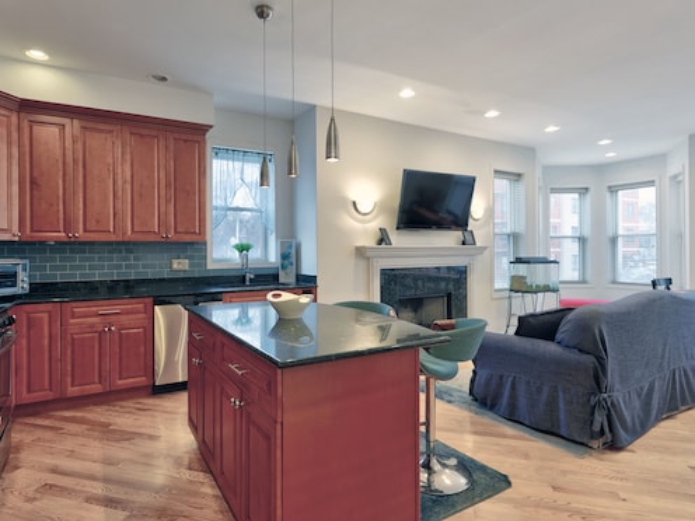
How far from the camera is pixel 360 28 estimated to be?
2899 millimetres

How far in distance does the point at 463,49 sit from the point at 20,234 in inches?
153

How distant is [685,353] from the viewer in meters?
3.46

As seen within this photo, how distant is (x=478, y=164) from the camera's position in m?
5.95

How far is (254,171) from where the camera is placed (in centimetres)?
472

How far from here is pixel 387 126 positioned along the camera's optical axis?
5.01 meters

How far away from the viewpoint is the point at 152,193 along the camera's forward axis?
12.1 feet

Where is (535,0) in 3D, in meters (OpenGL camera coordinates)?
(1.19, 1.66, -2.66)

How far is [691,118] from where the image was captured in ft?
17.4

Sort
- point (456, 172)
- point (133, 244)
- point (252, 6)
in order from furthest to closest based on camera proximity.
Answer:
1. point (456, 172)
2. point (133, 244)
3. point (252, 6)

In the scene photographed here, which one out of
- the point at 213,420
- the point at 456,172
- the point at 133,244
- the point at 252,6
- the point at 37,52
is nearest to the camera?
the point at 213,420

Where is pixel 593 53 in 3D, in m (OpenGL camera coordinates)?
(1.99, 1.69, -3.46)

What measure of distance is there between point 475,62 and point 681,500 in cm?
324

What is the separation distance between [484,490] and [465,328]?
891 millimetres

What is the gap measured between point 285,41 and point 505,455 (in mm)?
3250

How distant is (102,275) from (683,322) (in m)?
4.98

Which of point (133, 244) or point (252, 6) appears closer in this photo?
point (252, 6)

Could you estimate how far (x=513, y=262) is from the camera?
6366mm

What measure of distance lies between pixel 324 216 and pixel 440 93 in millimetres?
1734

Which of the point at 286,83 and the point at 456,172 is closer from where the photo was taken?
the point at 286,83

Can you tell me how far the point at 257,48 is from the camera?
3.12m

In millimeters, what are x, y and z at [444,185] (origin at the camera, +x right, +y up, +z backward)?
(1236, 976, -5373)
